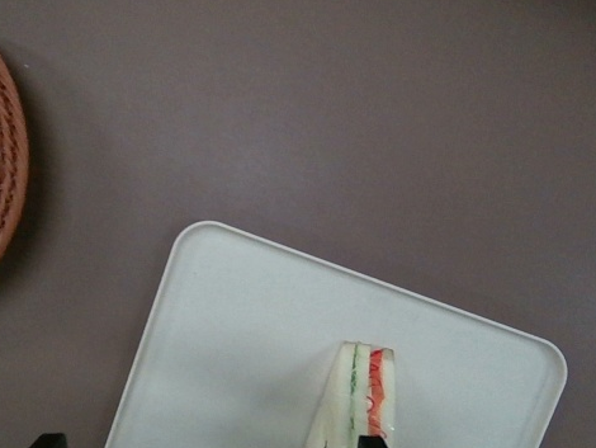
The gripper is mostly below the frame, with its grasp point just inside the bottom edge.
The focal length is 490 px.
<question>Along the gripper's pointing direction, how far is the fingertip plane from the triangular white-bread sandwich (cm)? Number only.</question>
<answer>23.6</answer>
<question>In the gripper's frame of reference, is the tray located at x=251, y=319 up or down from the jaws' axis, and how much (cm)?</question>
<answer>down: 2.7</answer>
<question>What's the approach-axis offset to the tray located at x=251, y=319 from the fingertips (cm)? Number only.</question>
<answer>28.9</answer>
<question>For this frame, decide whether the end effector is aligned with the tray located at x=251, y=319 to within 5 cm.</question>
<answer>Yes.</answer>
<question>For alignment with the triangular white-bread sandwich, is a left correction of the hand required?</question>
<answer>No.</answer>
